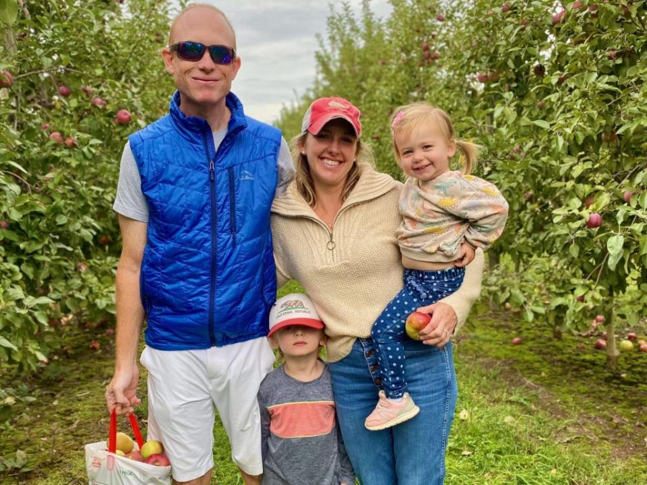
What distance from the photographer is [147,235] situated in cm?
191

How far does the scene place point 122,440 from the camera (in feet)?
6.78

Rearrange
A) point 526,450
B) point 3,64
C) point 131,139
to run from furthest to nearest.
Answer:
1. point 526,450
2. point 3,64
3. point 131,139

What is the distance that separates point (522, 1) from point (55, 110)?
321 cm

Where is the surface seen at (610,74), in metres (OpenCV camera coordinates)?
(1.65, -0.97, 3.45)

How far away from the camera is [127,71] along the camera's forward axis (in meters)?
4.84

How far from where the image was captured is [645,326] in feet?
18.2

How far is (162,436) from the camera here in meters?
2.01

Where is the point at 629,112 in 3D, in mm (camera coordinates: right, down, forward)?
(1515, -645, 2967)

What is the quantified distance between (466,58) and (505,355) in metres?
2.43

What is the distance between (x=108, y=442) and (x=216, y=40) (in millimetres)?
1377

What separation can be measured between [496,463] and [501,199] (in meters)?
1.94

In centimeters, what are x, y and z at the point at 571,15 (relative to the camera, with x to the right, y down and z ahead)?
(135, -124, 327)

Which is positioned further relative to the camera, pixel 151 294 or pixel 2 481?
pixel 2 481

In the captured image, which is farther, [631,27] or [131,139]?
[631,27]

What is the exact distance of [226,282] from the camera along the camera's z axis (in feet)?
6.20

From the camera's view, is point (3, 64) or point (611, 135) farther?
point (611, 135)

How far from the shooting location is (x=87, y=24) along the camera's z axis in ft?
12.3

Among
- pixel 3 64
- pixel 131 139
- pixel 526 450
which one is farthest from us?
pixel 526 450

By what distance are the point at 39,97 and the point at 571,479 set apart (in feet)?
13.8

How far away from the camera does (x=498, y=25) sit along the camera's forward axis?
431 centimetres

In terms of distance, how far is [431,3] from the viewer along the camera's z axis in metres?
6.85

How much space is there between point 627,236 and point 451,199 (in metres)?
1.50
